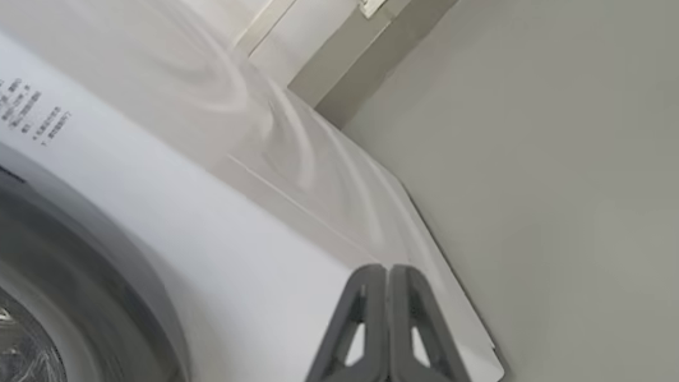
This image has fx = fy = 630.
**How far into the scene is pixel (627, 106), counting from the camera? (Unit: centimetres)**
64.7

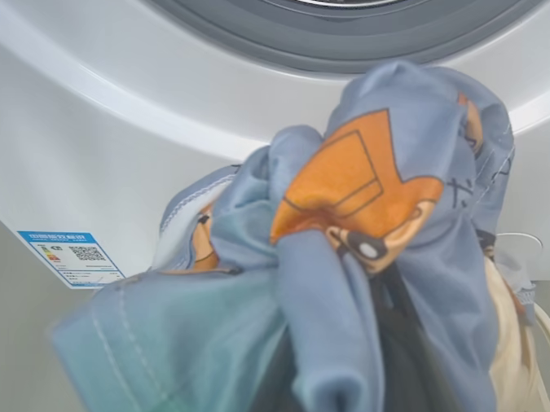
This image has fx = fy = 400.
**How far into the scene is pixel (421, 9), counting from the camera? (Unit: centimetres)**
24.2

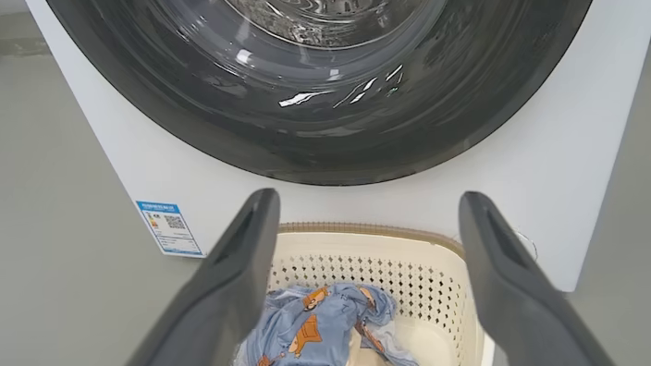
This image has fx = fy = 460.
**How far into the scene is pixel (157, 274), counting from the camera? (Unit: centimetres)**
68.5

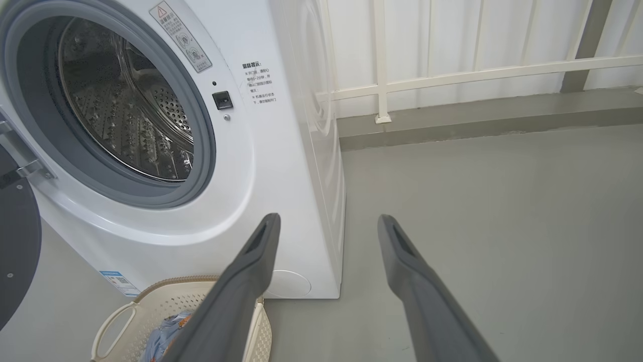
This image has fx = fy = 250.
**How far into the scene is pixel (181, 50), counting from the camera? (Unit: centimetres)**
28.4

